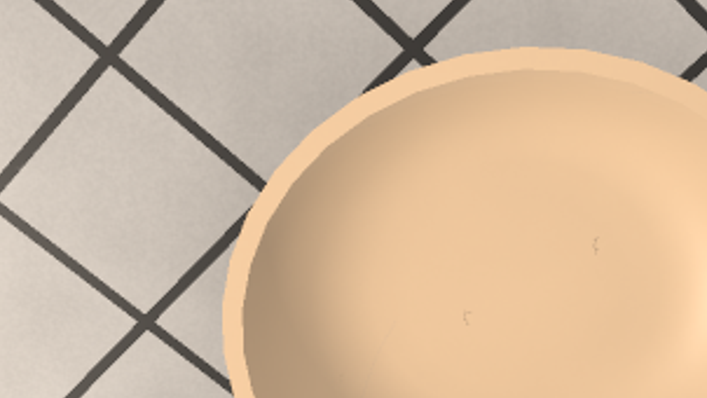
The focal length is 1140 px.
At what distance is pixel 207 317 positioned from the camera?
190 mm

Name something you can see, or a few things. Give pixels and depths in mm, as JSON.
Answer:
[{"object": "bowl", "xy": [527, 312], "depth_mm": 182}]

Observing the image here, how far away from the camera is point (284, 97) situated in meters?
0.174

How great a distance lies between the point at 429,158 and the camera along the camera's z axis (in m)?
0.172

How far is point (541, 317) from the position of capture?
0.182 metres

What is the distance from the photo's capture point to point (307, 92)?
0.571ft

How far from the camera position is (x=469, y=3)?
167 millimetres

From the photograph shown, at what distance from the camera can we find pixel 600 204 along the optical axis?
0.174m

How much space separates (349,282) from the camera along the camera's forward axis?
181 mm
